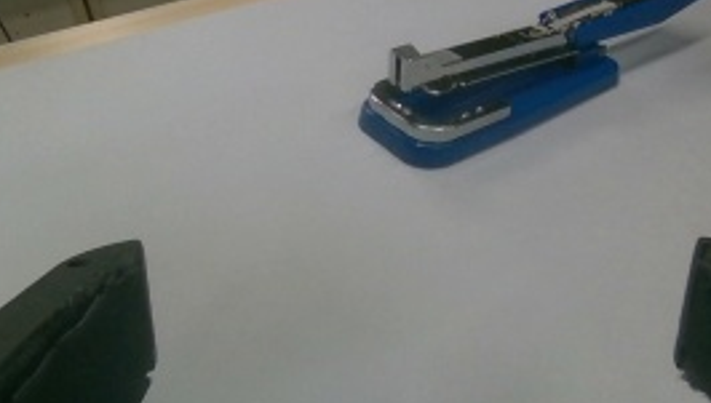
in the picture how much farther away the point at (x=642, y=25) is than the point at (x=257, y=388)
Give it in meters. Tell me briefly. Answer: Around 0.145 m deeper.
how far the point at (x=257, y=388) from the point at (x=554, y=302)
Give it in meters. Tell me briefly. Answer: Just about 0.097 m.
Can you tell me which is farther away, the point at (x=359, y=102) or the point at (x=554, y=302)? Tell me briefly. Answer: Probably the point at (x=359, y=102).
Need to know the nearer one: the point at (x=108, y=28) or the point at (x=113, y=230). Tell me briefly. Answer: The point at (x=113, y=230) is in front.
